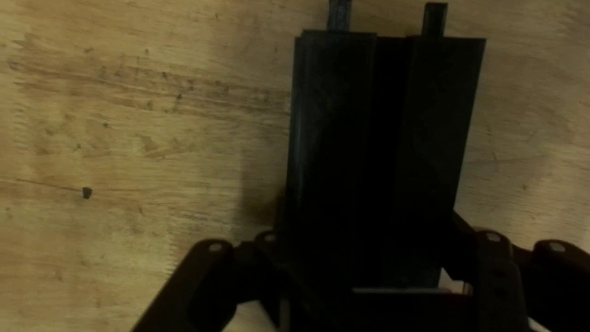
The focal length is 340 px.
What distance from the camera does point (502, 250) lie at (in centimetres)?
11.4

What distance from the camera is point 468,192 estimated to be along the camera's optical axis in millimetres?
178

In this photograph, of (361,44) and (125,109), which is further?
(125,109)

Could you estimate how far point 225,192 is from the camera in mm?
178

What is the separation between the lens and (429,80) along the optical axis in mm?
119

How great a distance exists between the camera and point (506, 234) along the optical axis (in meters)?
0.186

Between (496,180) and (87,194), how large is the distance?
8.44 inches

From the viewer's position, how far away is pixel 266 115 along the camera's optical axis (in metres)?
0.167

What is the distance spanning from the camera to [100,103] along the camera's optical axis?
0.540 feet

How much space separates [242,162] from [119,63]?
0.242 ft

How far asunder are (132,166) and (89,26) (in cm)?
6.7

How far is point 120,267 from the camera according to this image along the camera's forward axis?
0.626 feet

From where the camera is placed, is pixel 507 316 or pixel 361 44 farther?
pixel 361 44

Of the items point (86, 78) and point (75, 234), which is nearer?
point (86, 78)

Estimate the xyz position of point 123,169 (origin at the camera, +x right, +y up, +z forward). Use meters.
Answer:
(-0.089, -0.001, 0.174)

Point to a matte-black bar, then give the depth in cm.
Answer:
[340, 115], 12.0 cm

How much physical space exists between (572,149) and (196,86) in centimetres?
19.0

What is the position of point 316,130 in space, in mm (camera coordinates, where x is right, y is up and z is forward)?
(7, 13, 121)
